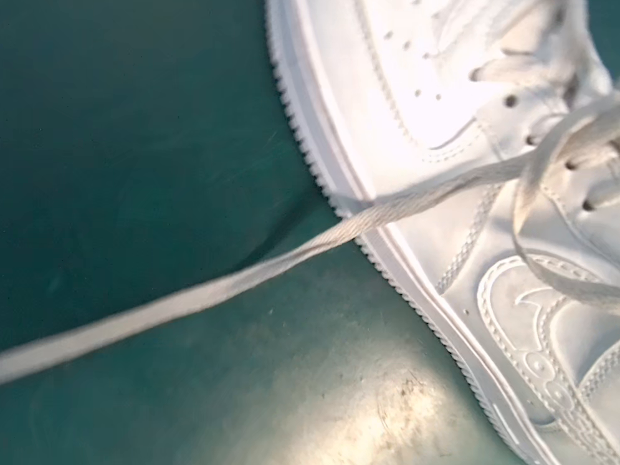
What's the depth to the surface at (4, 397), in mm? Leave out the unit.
153
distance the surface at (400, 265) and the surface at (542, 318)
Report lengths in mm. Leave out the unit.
54
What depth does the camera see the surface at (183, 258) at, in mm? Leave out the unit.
168
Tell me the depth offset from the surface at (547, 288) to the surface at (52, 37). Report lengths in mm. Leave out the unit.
30
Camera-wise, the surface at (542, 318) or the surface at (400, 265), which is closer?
surface at (542, 318)
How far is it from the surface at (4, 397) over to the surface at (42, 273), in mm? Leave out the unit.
43
